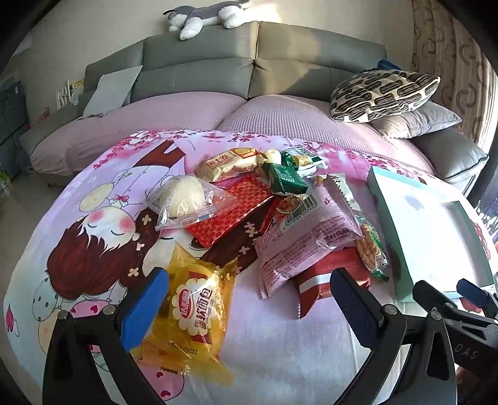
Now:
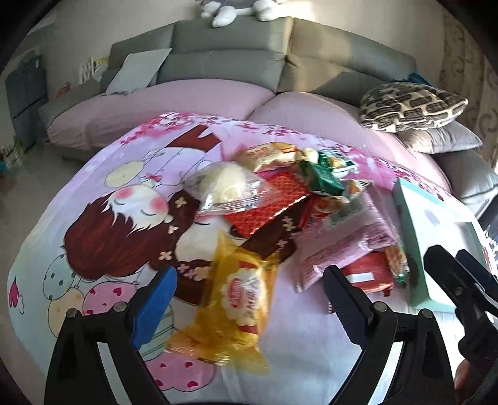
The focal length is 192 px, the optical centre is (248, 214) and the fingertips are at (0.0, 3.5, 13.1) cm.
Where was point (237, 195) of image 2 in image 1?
[193, 207]
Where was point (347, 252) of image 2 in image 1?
[305, 253]
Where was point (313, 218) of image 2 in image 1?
[274, 220]
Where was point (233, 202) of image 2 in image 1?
[189, 214]
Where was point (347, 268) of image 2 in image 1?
[312, 269]
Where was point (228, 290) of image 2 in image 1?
[178, 301]
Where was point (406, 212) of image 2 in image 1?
[382, 200]
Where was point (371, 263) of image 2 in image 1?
[340, 260]
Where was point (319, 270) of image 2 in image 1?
[280, 274]
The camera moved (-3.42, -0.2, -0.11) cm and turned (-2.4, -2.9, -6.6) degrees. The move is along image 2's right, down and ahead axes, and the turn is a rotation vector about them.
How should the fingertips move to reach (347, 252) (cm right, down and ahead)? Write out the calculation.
In image 1: (305, 253)
Lens distortion: too large to triangulate
Depth by eye: about 14.2 cm
Right of the camera: about 8.3 cm
Down from the camera: about 3.1 cm
From the fingertips = (right, down, depth) - fingertips = (8.3, 3.1, 14.2) - (0.0, 3.5, 13.1) = (8.3, -0.4, 1.1) cm
Between the fingers? no
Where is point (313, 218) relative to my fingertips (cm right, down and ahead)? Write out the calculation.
In image 1: (274, 220)
Lens distortion: too large to triangulate
Depth by eye: about 20.9 cm
Right of the camera: about 7.5 cm
Down from the camera: about 0.4 cm
From the fingertips = (right, down, depth) - fingertips = (7.5, 0.4, 20.9) - (0.0, 3.5, 13.1) = (7.5, -3.1, 7.8) cm
Between the fingers? no
